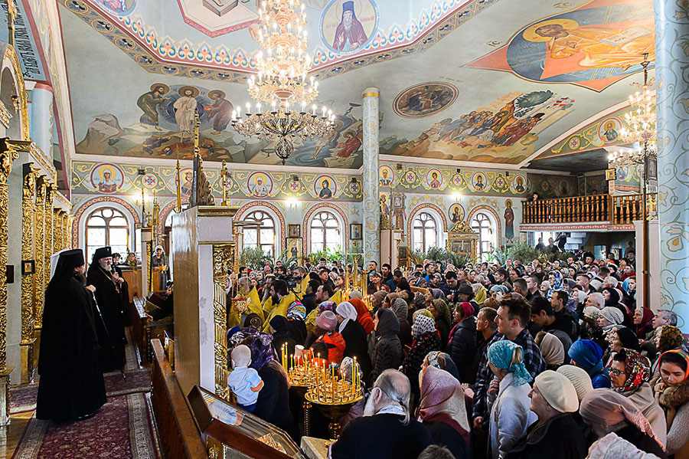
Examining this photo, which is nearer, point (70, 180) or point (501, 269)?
point (501, 269)

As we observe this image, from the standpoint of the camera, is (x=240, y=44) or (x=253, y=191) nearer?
(x=240, y=44)

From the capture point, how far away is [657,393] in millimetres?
2848

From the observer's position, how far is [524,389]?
253 cm

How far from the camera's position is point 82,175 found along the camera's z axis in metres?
13.9

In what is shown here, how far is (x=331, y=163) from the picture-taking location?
55.6ft

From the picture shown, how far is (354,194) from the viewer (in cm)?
1773

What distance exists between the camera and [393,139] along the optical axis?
1628 cm

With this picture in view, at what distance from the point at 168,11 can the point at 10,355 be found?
28.5 feet

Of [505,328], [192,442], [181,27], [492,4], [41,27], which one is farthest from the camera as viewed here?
[181,27]

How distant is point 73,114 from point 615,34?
14469 millimetres

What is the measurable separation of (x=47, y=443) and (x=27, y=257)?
9.32 ft

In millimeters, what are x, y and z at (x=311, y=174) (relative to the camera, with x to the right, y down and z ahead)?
(-1274, -2109, 16969)

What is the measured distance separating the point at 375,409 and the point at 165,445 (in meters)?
2.02

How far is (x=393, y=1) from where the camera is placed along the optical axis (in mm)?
11156

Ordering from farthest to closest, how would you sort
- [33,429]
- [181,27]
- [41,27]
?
[181,27] > [41,27] > [33,429]

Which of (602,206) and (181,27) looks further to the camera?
(602,206)

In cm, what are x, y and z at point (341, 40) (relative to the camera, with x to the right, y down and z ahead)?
(-7, -503, 1184)

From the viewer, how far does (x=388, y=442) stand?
6.55 feet

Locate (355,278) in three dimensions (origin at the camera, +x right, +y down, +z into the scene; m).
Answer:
(0.20, 0.90, 8.16)

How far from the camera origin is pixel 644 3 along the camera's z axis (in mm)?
9852

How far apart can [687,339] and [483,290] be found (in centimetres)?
271

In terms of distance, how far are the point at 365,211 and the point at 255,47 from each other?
213 inches
